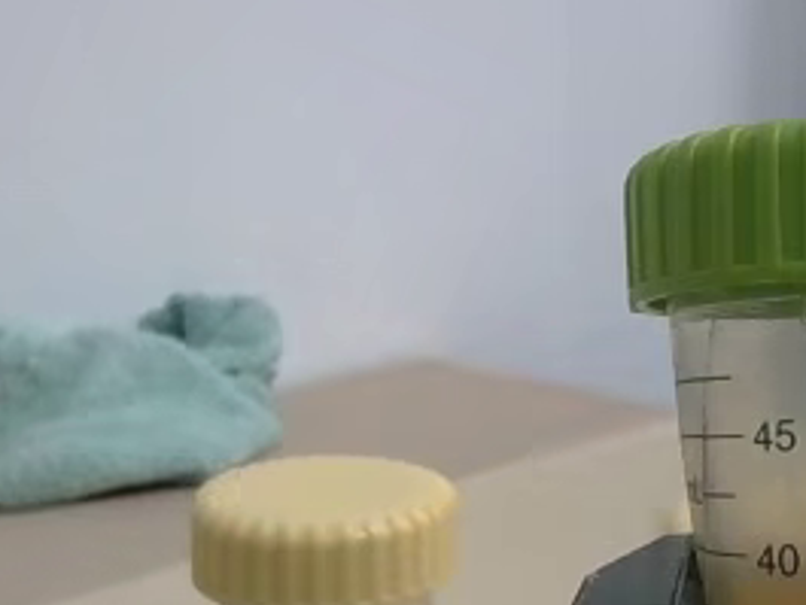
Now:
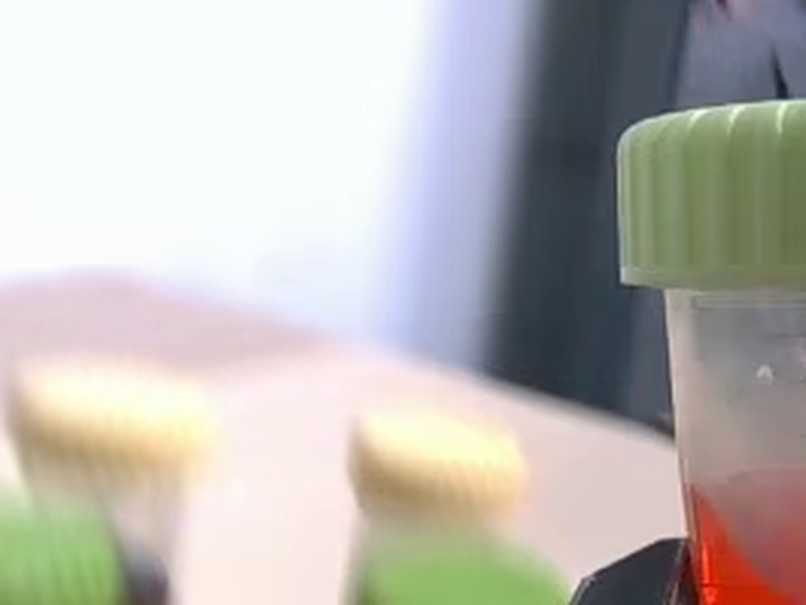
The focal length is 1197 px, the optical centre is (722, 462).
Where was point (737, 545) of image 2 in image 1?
moved
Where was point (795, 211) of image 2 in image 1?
moved
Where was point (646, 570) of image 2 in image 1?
on the gripper
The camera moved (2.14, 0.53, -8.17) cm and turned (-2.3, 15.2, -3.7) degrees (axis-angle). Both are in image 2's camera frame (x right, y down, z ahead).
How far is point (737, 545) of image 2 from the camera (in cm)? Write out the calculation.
Same point in image 1: it moved, so can't triangulate
Depth ≈ 8.7 cm
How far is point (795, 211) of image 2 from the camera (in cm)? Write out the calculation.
Same point in image 1: it moved, so can't triangulate
Depth ≈ 7.7 cm
